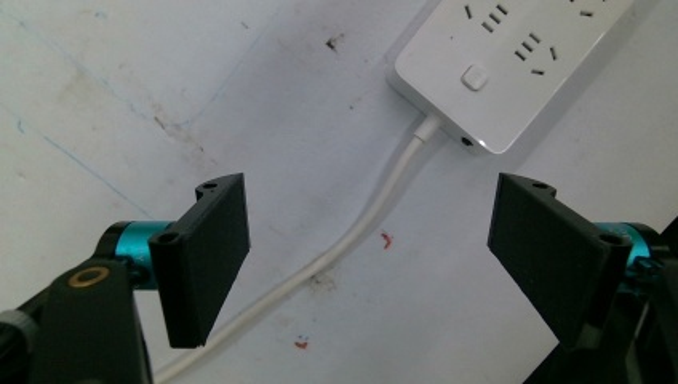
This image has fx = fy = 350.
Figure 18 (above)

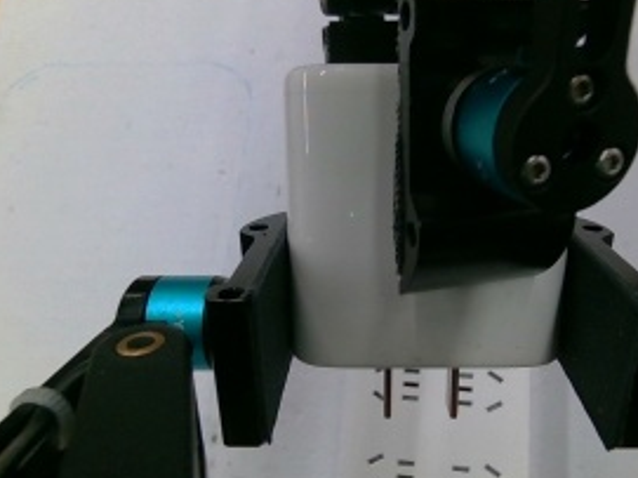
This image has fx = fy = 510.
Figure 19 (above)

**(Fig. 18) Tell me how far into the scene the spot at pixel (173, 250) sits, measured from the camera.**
About 7.1 cm

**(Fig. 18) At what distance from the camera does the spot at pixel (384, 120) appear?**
About 23.1 cm

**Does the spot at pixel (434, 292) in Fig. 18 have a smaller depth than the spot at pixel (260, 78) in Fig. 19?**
Yes

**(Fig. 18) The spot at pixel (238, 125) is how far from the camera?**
About 23.1 cm

